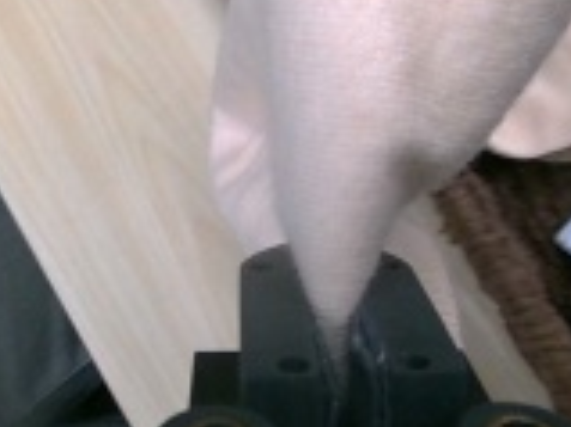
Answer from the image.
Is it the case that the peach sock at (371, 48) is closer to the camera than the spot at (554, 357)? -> Yep
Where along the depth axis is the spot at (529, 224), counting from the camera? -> Roughly 29.5 cm
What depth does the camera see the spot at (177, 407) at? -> Roughly 32.2 cm
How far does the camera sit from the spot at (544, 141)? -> Roughly 27.5 cm
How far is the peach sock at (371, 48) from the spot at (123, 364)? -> Roughly 27.0 cm
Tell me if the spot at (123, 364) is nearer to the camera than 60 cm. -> Yep
